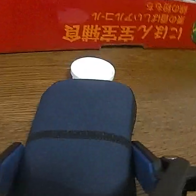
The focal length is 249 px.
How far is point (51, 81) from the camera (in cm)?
23.9
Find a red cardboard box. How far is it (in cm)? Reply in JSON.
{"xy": [105, 27], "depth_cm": 27.3}
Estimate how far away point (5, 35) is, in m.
0.258
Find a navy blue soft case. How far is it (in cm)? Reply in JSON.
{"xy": [81, 130], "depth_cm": 13.4}
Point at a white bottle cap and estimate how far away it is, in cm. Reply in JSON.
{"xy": [92, 69], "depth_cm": 22.9}
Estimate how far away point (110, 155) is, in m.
0.120
